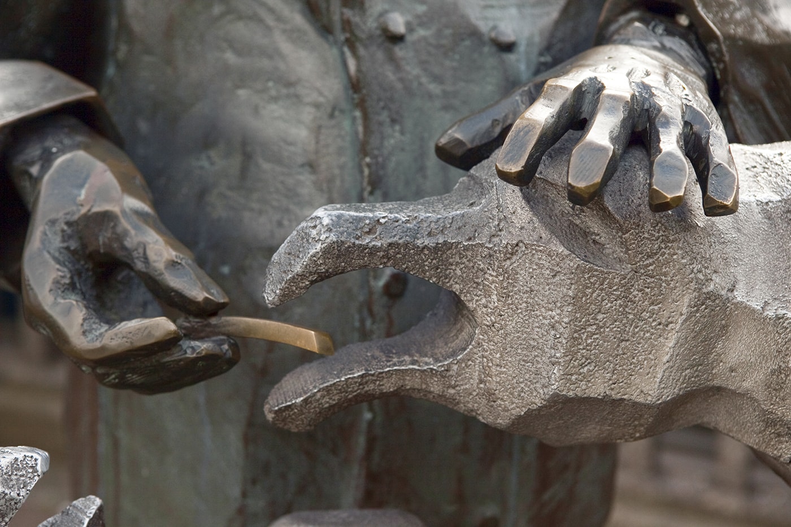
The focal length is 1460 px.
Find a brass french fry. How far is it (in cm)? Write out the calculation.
Pixel: (260, 331)
Edges: (178, 321), (331, 342)
Size in the image = √((331 - 178)² + (342 - 321)²) = 154 px
True size ≈ 8.0 cm
Distance = focal length × true size / size in the image = 1460 × 8.0 / 154 = 75.8 cm
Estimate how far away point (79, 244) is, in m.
0.78
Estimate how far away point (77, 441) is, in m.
1.00
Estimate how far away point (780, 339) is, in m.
0.72
